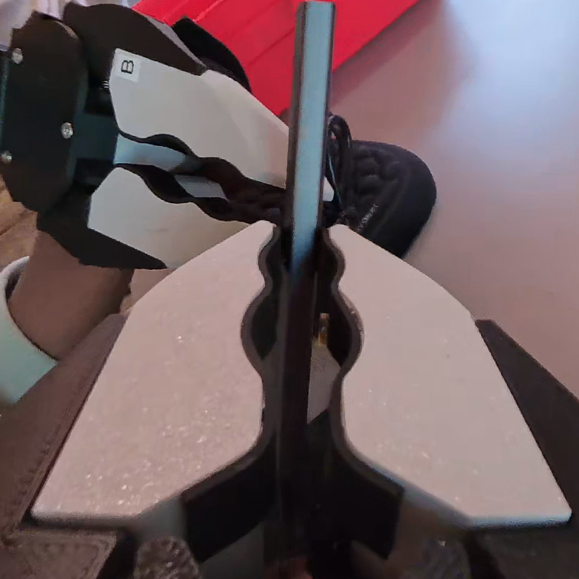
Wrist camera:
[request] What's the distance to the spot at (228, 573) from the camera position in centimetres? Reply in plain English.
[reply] Approximately 20.6cm.
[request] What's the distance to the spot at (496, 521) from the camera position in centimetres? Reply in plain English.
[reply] It's 6.5cm away.
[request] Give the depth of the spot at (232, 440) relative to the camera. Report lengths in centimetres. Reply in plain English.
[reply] Maybe 7.4cm.
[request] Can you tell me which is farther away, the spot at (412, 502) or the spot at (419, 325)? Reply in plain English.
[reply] The spot at (419, 325), by depth.
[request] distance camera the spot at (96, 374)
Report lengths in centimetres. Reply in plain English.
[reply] About 8.5cm from the camera.
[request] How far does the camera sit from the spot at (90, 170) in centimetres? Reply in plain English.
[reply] Around 20.7cm.
